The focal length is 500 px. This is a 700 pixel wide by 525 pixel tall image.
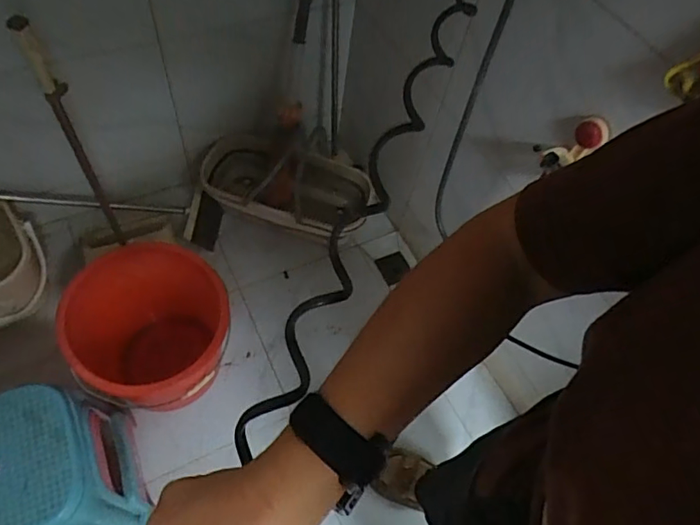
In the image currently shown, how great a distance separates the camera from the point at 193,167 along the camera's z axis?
1599 mm

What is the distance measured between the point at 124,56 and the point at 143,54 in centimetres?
5.3

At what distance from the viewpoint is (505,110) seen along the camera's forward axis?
2.966 feet

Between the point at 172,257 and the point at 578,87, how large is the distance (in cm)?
90.7

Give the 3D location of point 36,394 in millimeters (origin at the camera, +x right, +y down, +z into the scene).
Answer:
(-563, 236, 887)

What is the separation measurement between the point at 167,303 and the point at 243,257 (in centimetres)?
33.2

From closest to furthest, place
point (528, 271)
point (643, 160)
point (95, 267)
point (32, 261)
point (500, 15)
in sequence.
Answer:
1. point (643, 160)
2. point (528, 271)
3. point (500, 15)
4. point (95, 267)
5. point (32, 261)

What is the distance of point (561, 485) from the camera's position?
10.84 inches

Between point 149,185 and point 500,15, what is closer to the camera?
point 500,15

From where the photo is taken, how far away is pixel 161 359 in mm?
1300

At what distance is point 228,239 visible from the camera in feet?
5.069

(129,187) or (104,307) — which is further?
(129,187)

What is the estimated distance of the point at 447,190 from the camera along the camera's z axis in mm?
1045

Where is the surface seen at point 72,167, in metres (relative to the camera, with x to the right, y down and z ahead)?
(-0.731, -0.251, 1.276)

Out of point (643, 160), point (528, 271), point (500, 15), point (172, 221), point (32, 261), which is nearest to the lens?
point (643, 160)

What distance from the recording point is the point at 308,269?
60.16 inches

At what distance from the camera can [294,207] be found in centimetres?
160.5

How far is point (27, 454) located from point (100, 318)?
15.77 inches

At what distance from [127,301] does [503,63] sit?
38.57 inches

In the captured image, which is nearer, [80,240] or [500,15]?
[500,15]

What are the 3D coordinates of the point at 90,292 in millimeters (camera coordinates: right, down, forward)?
(-609, 69, 1150)

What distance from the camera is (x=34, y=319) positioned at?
1309mm

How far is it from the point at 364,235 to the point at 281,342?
0.396 metres
